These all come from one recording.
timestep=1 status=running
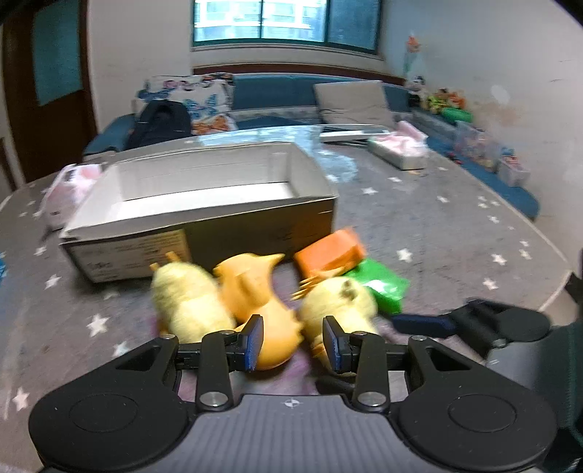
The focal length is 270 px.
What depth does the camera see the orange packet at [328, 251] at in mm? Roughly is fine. 255 millimetres
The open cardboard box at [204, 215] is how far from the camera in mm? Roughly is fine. 221 millimetres
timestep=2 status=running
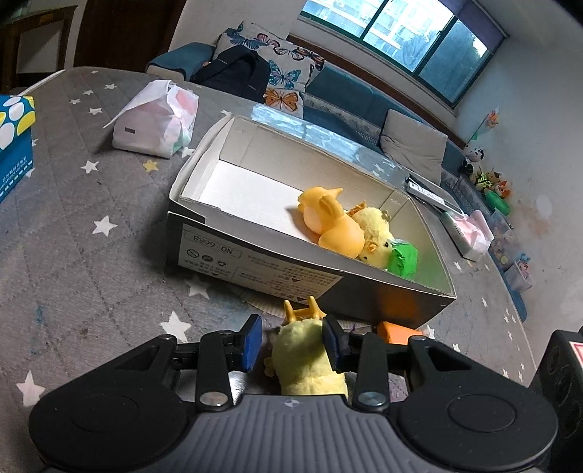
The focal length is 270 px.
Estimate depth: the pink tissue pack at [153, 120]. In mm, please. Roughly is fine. 249 millimetres
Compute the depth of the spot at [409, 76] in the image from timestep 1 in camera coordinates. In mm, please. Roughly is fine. 2133 millimetres
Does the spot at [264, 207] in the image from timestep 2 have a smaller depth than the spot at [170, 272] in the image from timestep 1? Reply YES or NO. NO
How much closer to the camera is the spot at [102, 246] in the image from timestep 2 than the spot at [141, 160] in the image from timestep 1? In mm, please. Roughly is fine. 149 millimetres
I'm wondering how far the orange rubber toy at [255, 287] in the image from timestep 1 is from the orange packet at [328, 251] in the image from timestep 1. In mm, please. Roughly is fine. 93 millimetres
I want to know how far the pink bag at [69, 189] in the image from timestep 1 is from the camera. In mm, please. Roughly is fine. 290 millimetres
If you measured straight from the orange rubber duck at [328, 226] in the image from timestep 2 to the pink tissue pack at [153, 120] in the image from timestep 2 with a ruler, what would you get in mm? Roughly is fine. 233 millimetres
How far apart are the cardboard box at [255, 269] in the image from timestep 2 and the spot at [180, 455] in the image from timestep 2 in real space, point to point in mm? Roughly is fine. 162 millimetres
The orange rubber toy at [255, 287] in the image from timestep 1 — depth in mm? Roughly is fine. 190 millimetres
